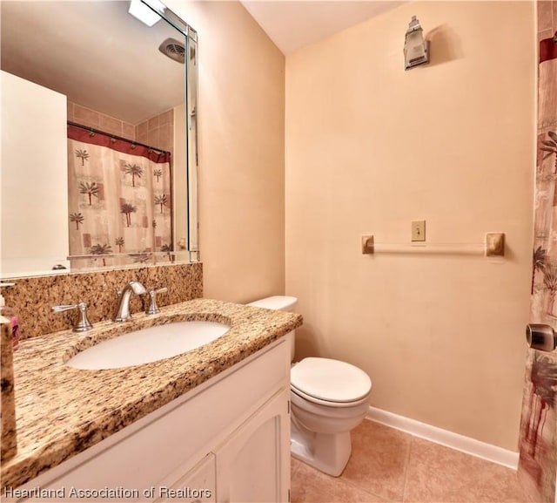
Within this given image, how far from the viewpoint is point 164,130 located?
110 cm

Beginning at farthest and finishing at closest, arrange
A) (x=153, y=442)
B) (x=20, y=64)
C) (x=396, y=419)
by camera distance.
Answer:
(x=396, y=419) → (x=20, y=64) → (x=153, y=442)

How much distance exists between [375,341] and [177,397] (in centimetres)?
131

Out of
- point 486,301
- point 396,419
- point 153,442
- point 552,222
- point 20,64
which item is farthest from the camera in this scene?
point 396,419

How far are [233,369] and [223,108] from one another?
1.25 meters

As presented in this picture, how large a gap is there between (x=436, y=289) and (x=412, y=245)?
0.26 m

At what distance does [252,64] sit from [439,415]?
7.26 feet

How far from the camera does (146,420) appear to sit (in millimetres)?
471

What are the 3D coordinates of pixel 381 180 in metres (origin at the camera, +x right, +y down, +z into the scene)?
(0.59, -0.40, 1.49)

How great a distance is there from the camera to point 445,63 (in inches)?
52.2

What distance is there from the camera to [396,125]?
1.45m

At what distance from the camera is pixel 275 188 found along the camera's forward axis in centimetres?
174

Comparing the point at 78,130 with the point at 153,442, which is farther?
the point at 78,130

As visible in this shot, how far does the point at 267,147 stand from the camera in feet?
5.48

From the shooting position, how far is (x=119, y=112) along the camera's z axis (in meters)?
0.95

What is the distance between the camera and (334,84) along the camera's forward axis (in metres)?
1.63

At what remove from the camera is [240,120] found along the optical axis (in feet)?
4.79

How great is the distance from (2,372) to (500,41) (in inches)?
77.5

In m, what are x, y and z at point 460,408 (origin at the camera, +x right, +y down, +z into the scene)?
(0.94, 0.81, 1.35)

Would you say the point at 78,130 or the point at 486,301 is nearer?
the point at 78,130

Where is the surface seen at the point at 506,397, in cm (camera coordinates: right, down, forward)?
(108, 69, 125)

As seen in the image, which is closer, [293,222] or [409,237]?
[409,237]

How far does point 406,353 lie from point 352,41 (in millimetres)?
1839
